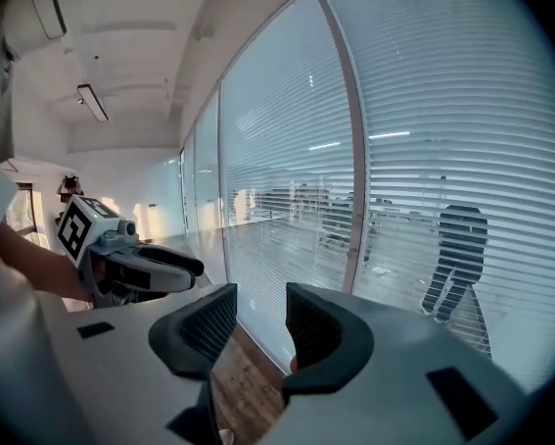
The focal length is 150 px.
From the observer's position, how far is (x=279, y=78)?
55.3 cm

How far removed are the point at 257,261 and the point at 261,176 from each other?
0.527 metres

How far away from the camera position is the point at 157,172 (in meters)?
2.978

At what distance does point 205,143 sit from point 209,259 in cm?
151.3

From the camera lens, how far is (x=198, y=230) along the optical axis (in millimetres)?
2274

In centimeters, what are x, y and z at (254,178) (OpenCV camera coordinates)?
(-13.7, -25.9, 84.4)

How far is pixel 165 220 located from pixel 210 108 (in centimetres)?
334.3

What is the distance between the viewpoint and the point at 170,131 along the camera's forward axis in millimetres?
2950

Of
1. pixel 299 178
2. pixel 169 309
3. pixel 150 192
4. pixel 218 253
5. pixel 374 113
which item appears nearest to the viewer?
pixel 169 309

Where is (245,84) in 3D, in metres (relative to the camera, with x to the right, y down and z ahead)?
(-0.198, -0.938, 0.756)

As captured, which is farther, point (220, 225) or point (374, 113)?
point (220, 225)

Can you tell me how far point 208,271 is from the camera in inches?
83.86

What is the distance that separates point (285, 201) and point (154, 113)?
4384 mm

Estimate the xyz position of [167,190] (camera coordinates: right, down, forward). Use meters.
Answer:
(-2.902, -0.820, 3.257)

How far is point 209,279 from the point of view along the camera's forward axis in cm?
210.4

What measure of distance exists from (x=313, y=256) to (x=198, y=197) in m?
1.986

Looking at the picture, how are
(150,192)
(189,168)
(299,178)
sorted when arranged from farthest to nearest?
(150,192)
(189,168)
(299,178)

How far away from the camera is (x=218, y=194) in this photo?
4.257 ft

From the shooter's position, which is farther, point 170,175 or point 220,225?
point 170,175

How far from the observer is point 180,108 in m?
2.590

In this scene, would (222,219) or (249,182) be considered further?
(222,219)

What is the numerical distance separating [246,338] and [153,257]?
4.922 feet

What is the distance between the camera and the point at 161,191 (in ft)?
10.311
